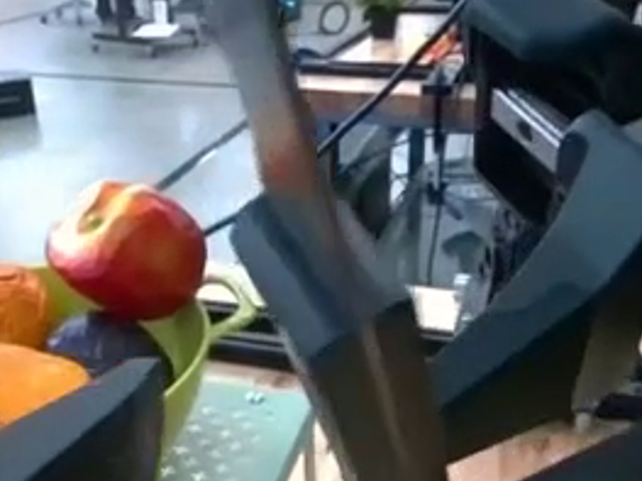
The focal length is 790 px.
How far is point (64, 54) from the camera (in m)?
5.265
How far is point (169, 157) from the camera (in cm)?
384.8
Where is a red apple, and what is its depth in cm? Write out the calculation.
Pixel: (130, 247)
Endpoints: (80, 201), (184, 304)
Size in the image = sqrt((184 - 80)^2 + (304 - 201)^2) = 146 px
Physical size: about 6.4 cm
Depth = focal length * physical size / size in the image = 790 * 6.4 / 146 = 34.6 cm
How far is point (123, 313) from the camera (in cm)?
34.1
